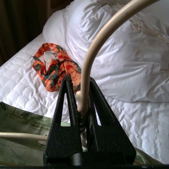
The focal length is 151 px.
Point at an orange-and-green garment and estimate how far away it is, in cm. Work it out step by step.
Pixel: (56, 65)
Edges: (41, 79), (72, 60)
Size in pixels = √((72 - 41)² + (79 - 60)²) = 36 px
Physical size ≈ 22.9 cm
Distance = focal length × physical size / size in pixels = 151 × 22.9 / 36 = 96.1 cm
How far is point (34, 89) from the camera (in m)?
0.90
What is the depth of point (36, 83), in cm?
92.8
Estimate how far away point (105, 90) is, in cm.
85.9
